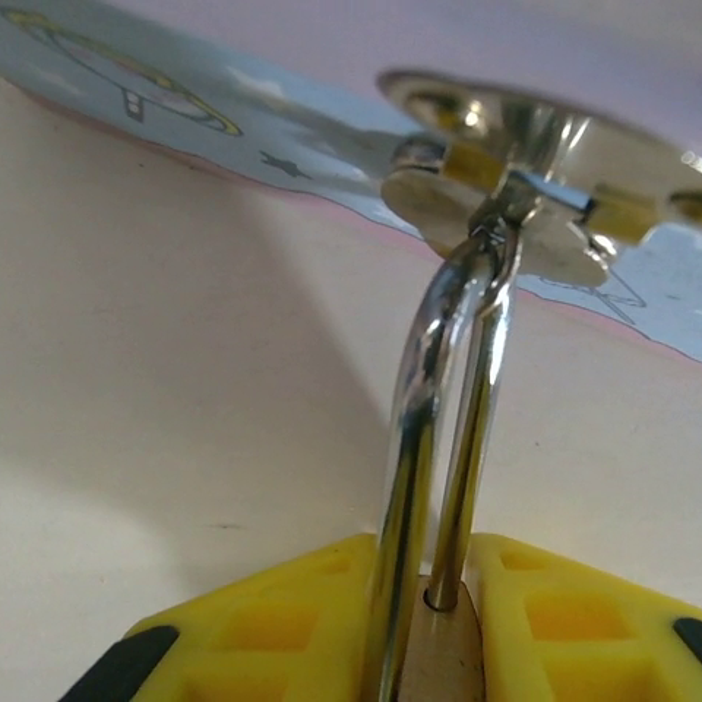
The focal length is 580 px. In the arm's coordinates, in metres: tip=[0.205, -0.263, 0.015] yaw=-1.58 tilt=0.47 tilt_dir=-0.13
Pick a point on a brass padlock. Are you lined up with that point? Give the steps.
Brass padlock: pixel (417, 411)
Going straight down, the gripper lands at: (424, 564)
Offset right in the image ~ -0.003 m
Offset up in the image ~ 0.028 m
Image right, in the arm's axes = (cos(yaw), sin(yaw)) = (cos(-1.58), sin(-1.58)) = (-0.009, -1.000)
Image up, in the arm's axes = (-sin(yaw), cos(yaw)) = (1.000, -0.009)
Move = offset right * image right + offset up * image up = -0.003 * (-0.009, -1.000) + 0.028 * (1.000, -0.009) = (0.028, 0.003) m
Goal = tip + move = (0.205, -0.263) + (0.028, 0.003) = (0.233, -0.260) m
Distance to move = sqrt(0.028**2 + 0.003**2) = 0.028 m
Lined up (within 0.02 m)? 0.028 >= 0.02, so no
